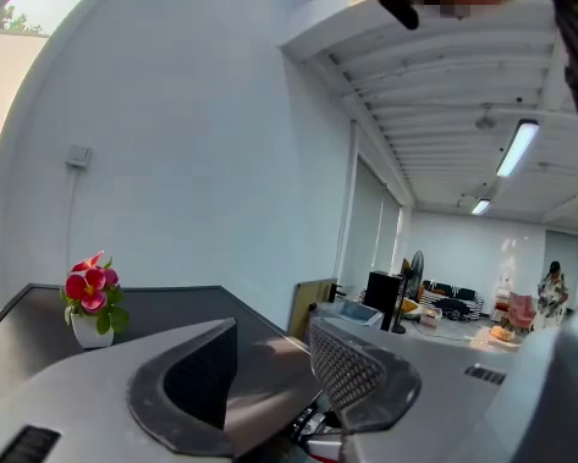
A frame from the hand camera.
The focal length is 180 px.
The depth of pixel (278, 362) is 28.6 centimetres.
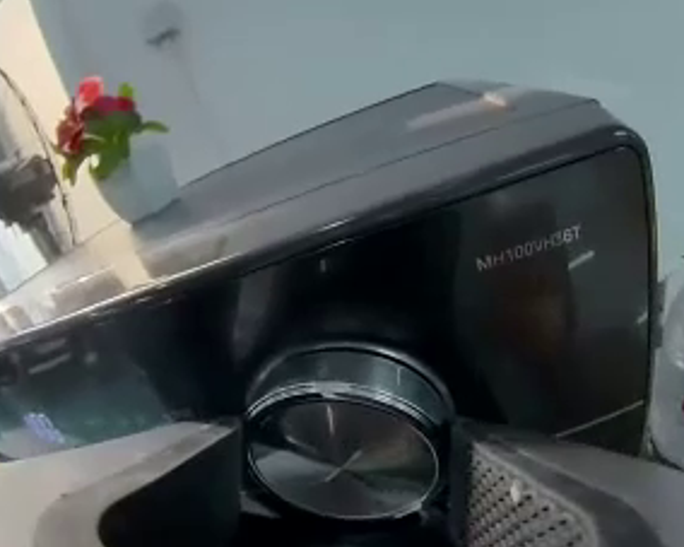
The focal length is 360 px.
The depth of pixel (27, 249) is 159.5 centimetres.
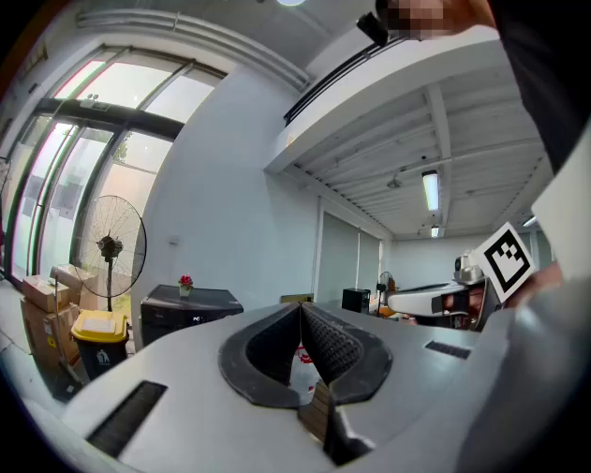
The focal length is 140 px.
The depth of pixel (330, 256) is 281.5 centimetres.
